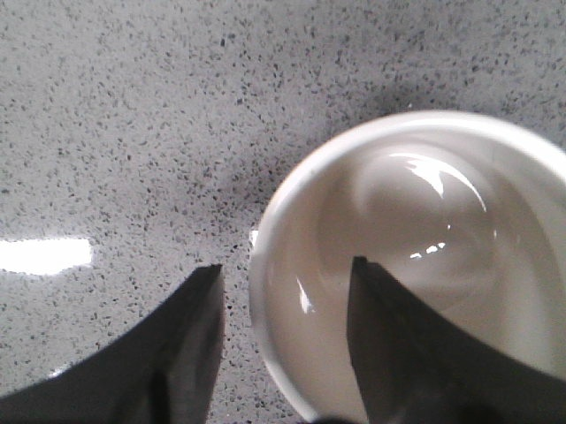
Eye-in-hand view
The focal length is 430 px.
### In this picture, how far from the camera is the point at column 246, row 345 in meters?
It's about 0.213 m away.

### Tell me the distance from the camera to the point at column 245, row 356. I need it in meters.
0.213 m or so.

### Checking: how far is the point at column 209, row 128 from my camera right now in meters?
It's about 0.207 m away.

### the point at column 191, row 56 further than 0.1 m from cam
yep

